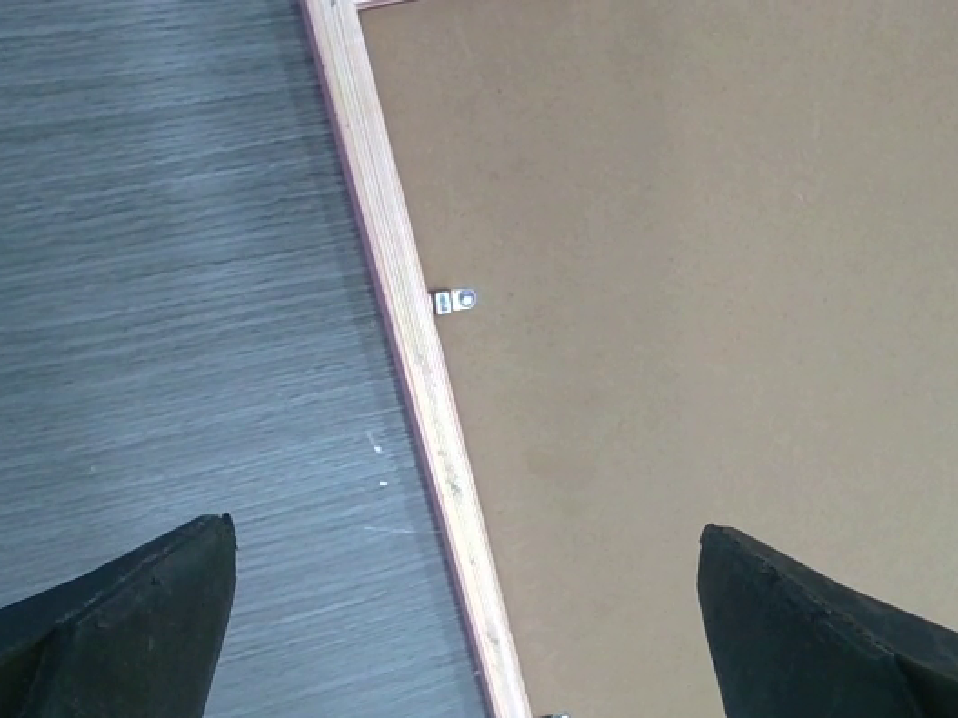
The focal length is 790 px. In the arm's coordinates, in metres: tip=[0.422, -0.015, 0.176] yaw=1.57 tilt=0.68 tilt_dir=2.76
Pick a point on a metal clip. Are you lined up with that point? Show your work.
Metal clip: at (453, 299)
Where the gripper would land if lowered straight down: (348, 388)
Error right in the picture ≈ 0.038 m
Error up in the picture ≈ 0.033 m
Picture right, in the arm's axes = (cos(yaw), sin(yaw)) = (cos(1.57), sin(1.57)) = (0.001, 1.000)
Picture up, in the arm's axes = (-sin(yaw), cos(yaw)) = (-1.000, 0.001)
Move = error right × picture right + error up × picture up = 0.038 × (0.001, 1.000) + 0.033 × (-1.000, 0.001) = (-0.033, 0.038) m
Goal = tip + move = (0.422, -0.015) + (-0.033, 0.038) = (0.389, 0.023) m
Distance to move = √((-0.033)² + 0.038²) = 0.050 m
Lined up (within 0.02 m)? 0.050 ≥ 0.02, so no
